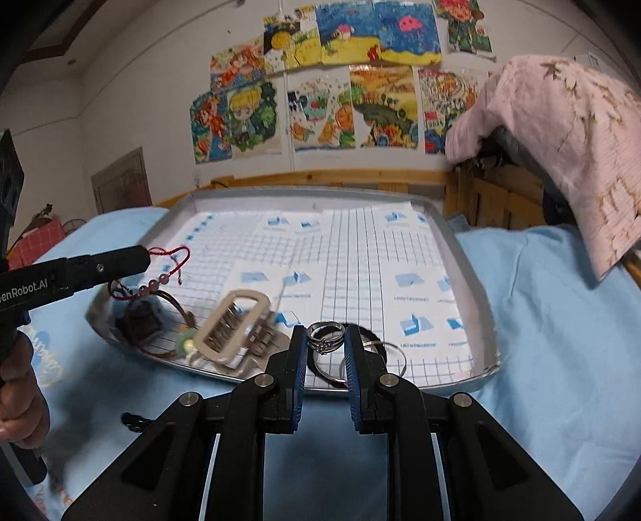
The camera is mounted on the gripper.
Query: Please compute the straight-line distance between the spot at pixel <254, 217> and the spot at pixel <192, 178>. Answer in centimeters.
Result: 109.5
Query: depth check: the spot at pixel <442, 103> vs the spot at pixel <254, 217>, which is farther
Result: spot at pixel <442, 103>
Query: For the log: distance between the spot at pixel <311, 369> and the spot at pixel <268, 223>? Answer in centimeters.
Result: 19.6
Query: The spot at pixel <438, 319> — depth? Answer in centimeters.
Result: 18.2
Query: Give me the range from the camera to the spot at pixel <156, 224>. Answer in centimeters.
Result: 26.5
